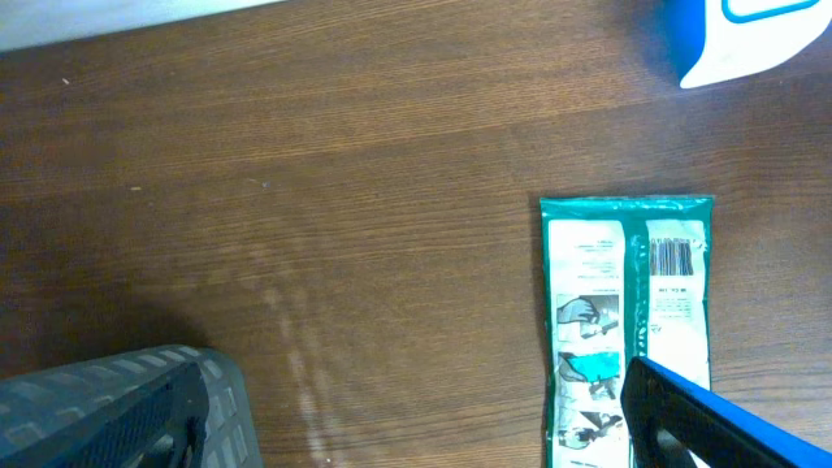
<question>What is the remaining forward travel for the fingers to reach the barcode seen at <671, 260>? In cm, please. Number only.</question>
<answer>23.1</answer>
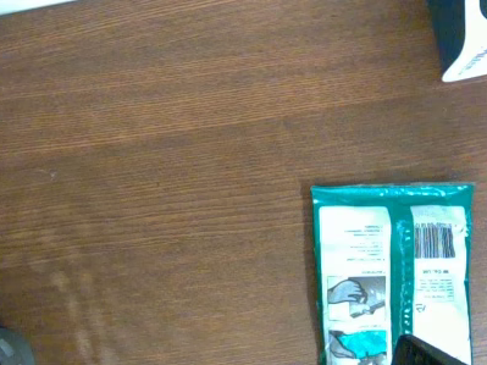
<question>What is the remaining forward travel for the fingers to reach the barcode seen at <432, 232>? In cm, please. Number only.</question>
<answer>23.7</answer>
